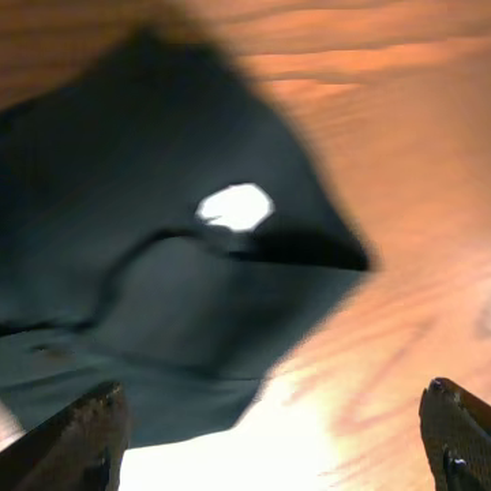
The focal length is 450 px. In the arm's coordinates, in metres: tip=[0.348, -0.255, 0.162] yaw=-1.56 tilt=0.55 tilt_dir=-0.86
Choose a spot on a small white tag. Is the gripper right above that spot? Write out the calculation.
Small white tag: at (235, 209)
Going straight down, the gripper lands at: (144, 275)
Gap right in the image ≈ 0.052 m
Gap up in the image ≈ 0.036 m
Image right, in the arm's axes = (cos(yaw), sin(yaw)) = (cos(-1.56), sin(-1.56)) = (0.011, -1.000)
Image up, in the arm's axes = (-sin(yaw), cos(yaw)) = (1.000, 0.011)
Move = gap right · image right + gap up · image up = 0.052 · (0.011, -1.000) + 0.036 · (1.000, 0.011) = (0.037, -0.052) m
Goal = tip + move = (0.348, -0.255) + (0.037, -0.052) = (0.385, -0.307) m
Distance to move = √(0.037² + (-0.052)²) = 0.064 m
Lined up (within 0.02 m)? 0.064 ≥ 0.02, so no
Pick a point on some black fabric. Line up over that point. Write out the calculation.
Black fabric: at (71, 287)
Going straight down, the gripper lands at: (144, 275)
Gap right in the image ≈ -0.037 m
Gap up in the image ≈ -0.004 m
Image right, in the arm's axes = (cos(yaw), sin(yaw)) = (cos(-1.56), sin(-1.56)) = (0.011, -1.000)
Image up, in the arm's axes = (-sin(yaw), cos(yaw)) = (1.000, 0.011)
Move = gap right · image right + gap up · image up = -0.037 · (0.011, -1.000) + (-0.004) · (1.000, 0.011) = (-0.004, 0.037) m
Goal = tip + move = (0.348, -0.255) + (-0.004, 0.037) = (0.344, -0.218) m
Distance to move = √((-0.004)² + 0.037²) = 0.037 m
Lined up before the move (within 0.02 m)? 0.037 ≥ 0.02, so no
